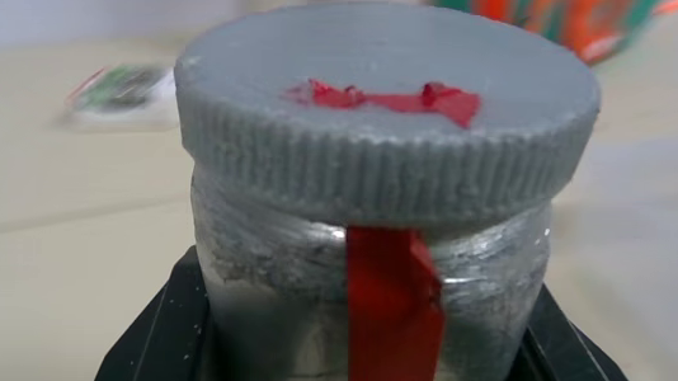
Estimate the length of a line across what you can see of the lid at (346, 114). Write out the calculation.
True size ≈ 4.7 cm
Endpoints: (180, 114), (596, 114)
Size in the image = 596 − 180 = 416 px
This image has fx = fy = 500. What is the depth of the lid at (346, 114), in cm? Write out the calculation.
Depth = focal length × true size ÷ size in the image = 500 × 4.7 ÷ 416 = 5.6 cm
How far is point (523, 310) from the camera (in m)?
0.060
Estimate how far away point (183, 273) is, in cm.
7.5
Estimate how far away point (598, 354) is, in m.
0.063
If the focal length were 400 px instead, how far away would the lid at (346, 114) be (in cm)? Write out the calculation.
Depth = focal length × true size ÷ size in the image = 400 × 4.7 ÷ 416 = 4.5 cm
